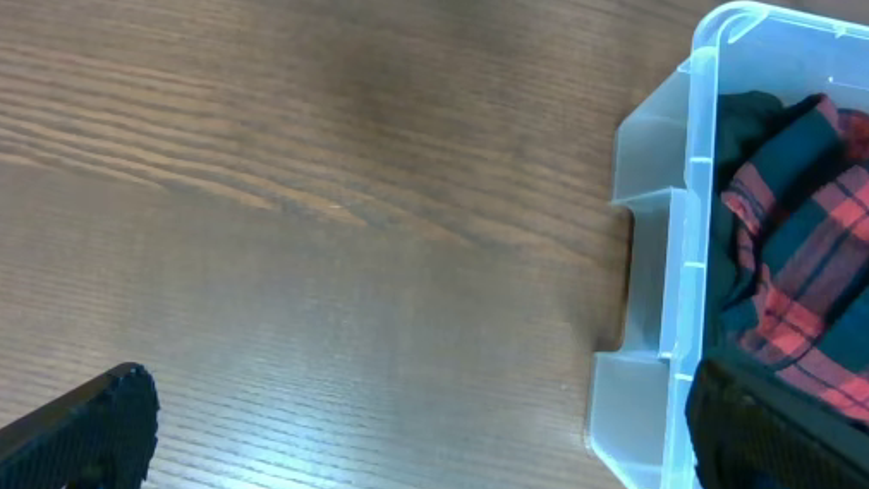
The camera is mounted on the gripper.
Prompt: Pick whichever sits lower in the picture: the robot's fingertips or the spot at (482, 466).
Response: The spot at (482, 466)

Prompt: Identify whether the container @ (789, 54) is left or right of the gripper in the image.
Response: right

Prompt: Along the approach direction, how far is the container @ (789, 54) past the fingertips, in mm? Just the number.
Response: 236

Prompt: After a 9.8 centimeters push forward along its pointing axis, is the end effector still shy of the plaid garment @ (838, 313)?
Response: Yep

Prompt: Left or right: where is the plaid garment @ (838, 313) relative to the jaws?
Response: right

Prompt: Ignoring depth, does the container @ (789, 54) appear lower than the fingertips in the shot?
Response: Nope

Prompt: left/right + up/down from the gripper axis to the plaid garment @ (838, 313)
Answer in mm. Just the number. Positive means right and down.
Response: (226, 112)

